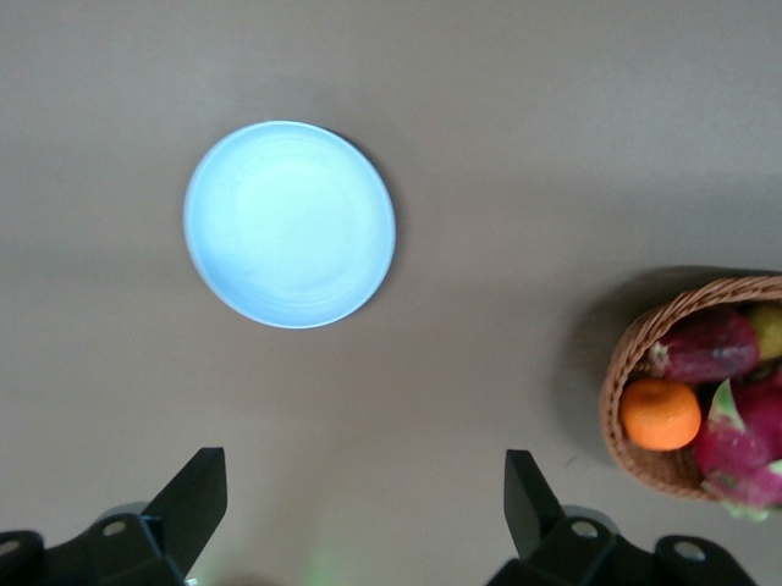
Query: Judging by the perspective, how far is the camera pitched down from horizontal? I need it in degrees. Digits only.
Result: 72
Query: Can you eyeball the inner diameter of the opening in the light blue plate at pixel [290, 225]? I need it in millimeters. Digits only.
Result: 189
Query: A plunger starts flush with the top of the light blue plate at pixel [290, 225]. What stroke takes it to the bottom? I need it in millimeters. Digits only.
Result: 20
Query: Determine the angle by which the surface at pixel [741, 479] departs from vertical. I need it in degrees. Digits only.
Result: 61
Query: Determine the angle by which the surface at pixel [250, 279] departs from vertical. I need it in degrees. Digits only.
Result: 73
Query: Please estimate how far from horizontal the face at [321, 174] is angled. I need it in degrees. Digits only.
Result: 4
